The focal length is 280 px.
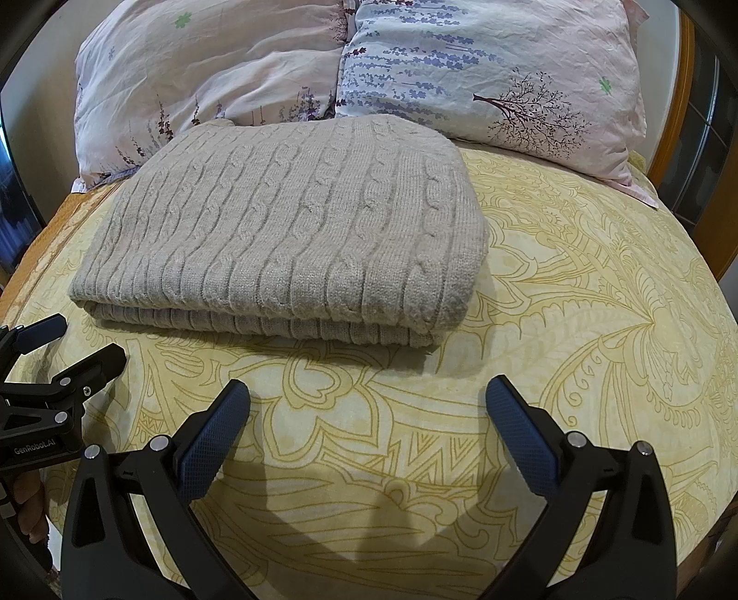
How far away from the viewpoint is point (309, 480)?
87 millimetres

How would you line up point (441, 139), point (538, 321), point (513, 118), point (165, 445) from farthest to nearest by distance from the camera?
point (513, 118) → point (441, 139) → point (538, 321) → point (165, 445)

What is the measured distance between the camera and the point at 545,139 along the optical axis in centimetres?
23.0

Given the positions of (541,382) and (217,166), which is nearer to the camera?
(541,382)

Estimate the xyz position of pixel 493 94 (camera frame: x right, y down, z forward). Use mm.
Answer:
(127, -207, 212)

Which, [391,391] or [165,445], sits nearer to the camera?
[165,445]

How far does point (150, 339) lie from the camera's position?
12.3 centimetres

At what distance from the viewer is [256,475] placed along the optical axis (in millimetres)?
87

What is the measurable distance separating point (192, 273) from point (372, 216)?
7.8cm

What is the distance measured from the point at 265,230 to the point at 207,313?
46 millimetres

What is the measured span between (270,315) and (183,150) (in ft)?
0.567

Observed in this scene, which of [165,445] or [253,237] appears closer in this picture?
[165,445]

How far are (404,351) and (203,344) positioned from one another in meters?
0.098

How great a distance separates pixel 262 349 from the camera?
0.122m

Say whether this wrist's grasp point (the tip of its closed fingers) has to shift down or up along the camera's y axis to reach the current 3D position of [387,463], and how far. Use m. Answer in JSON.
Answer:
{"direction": "down", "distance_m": 0.024}

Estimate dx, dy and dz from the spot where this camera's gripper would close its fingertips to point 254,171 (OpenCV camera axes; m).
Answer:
(-0.064, -0.107, 0.007)

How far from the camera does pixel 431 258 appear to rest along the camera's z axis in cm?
8.9

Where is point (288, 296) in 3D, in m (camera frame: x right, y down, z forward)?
(-0.027, -0.001, 0.094)

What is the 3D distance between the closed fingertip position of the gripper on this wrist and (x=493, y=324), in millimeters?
65

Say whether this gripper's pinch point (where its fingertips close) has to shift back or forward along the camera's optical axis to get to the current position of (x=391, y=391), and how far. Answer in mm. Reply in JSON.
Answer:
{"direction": "back", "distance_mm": 19}

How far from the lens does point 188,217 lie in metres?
0.124

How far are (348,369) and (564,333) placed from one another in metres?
0.113

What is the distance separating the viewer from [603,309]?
0.435 feet

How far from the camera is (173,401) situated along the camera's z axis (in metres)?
0.103

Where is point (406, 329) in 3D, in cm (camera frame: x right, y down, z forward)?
(1.5, 1.2, 10.9)

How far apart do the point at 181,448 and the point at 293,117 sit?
0.340 meters

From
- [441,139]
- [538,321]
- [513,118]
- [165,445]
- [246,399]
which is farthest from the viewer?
[513,118]
